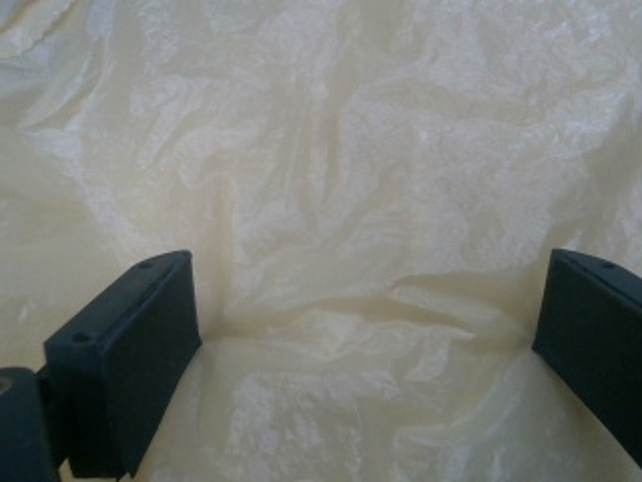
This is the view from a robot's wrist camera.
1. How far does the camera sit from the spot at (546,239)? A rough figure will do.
10 centimeters
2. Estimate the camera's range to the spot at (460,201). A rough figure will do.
11 centimeters
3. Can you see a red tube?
no
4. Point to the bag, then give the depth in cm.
(354,131), 13 centimeters
